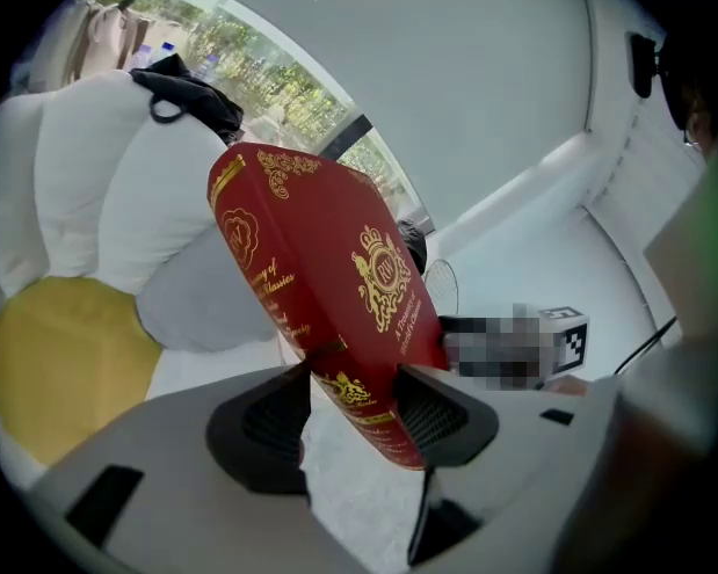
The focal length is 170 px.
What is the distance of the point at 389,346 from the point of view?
0.338 ft

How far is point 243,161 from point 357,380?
0.386 feet

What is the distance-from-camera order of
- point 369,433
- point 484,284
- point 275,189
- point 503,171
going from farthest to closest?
1. point 484,284
2. point 503,171
3. point 369,433
4. point 275,189

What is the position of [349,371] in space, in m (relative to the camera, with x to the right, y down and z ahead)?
(-0.005, 0.042, 0.082)

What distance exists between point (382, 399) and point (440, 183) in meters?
1.045

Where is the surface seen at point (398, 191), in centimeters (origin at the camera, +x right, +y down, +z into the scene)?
(27.3, -65.6, 110.1)

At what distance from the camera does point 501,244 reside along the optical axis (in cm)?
111.9

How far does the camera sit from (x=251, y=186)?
0.204 feet

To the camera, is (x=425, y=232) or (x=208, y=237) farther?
(x=425, y=232)

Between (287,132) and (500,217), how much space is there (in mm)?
1361

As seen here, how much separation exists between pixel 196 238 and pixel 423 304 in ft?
1.188

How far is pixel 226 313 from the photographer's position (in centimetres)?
27.7

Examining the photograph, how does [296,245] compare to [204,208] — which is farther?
[204,208]

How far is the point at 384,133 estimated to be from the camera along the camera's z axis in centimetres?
53.8

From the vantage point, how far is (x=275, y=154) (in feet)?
0.245

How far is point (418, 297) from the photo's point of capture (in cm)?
14.9

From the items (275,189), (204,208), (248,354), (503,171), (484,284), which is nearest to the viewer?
(275,189)

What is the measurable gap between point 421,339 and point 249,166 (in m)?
0.155

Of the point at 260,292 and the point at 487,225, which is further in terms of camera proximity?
the point at 487,225

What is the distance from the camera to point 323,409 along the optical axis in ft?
2.080

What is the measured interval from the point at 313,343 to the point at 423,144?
34.81 inches

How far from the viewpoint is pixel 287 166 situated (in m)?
0.080

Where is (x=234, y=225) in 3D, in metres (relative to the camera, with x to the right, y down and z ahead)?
(-0.058, -0.029, 0.069)
